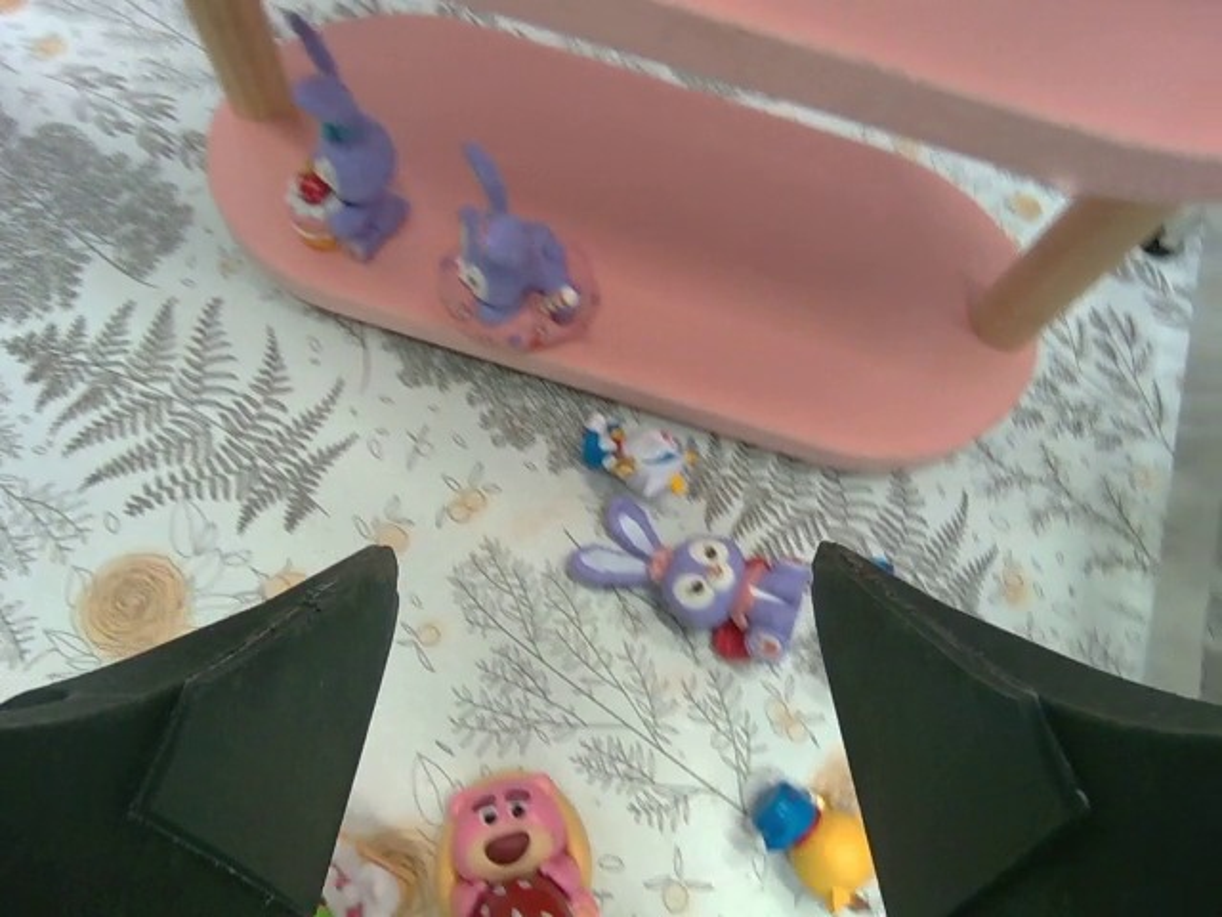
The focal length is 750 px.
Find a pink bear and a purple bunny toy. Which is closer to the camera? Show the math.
Pink bear: pixel (510, 835), depth ≈ 23.5 cm
Purple bunny toy: pixel (728, 593), depth ≈ 28.2 cm
Depths: 23.5 < 28.2
Closer: pink bear
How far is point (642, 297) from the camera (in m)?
0.329
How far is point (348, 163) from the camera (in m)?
0.280
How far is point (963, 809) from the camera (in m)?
0.086
